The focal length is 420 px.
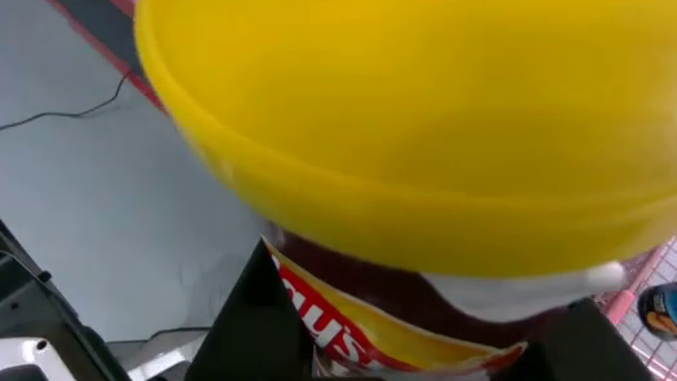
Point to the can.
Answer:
[387,331]

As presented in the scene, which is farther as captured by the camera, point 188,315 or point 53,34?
point 53,34

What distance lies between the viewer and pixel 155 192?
1318 mm

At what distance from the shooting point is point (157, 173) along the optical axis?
1.342 meters

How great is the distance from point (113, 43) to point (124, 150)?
36.7cm

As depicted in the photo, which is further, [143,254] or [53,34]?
[53,34]

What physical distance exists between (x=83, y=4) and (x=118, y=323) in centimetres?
109.6

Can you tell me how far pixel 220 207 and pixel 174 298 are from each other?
11.06 inches

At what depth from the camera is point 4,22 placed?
1.635 m

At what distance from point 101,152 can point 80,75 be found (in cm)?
31.8

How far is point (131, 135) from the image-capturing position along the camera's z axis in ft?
4.603

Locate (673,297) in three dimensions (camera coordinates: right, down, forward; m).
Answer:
(0.371, 0.118, 0.449)

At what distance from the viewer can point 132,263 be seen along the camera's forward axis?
123.8 cm

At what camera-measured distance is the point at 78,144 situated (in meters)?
1.412

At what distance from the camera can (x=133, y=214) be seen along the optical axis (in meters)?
1.298

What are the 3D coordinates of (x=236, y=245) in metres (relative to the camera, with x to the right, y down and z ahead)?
(-0.291, 0.158, 1.223)

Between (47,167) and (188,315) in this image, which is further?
(47,167)

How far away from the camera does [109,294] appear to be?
1206mm

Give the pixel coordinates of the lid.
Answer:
(466, 91)
